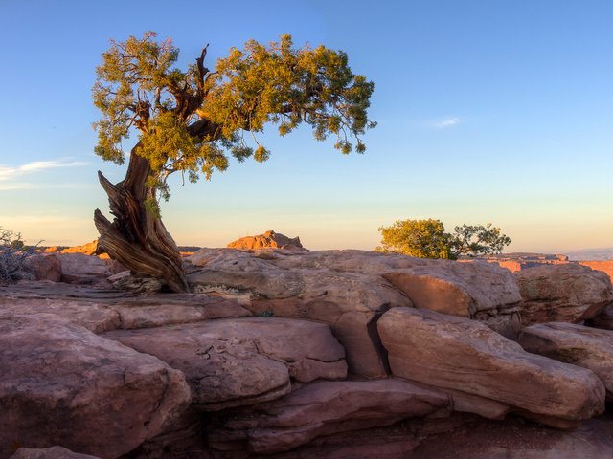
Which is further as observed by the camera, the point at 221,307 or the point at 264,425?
the point at 221,307

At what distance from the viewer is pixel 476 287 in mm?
13350

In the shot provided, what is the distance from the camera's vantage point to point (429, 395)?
9.97m

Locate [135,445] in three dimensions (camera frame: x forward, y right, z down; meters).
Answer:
(7.61, -2.58, 3.26)

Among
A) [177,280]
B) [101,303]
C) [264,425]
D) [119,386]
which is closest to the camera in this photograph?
[119,386]

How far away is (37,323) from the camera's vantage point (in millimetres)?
8999

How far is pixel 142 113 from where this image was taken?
1417 centimetres

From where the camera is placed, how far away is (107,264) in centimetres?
2128

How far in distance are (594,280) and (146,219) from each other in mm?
14043

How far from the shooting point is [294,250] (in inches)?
691

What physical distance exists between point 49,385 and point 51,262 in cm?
1125

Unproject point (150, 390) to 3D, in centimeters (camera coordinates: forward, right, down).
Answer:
(768, -237, 246)

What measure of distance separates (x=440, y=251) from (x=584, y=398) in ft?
103

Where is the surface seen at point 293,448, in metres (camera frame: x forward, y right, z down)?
(9.04, -0.23, 3.91)

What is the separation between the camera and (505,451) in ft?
31.6

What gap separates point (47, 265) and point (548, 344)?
1530cm

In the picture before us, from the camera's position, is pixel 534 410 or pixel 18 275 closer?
pixel 534 410

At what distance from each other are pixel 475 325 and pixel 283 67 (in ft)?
26.1

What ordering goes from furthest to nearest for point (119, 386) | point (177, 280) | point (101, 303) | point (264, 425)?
1. point (177, 280)
2. point (101, 303)
3. point (264, 425)
4. point (119, 386)

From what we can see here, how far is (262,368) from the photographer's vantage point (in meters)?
9.28

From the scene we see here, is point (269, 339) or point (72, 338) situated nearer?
point (72, 338)

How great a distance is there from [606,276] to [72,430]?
16.8 metres

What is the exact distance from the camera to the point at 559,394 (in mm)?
9447
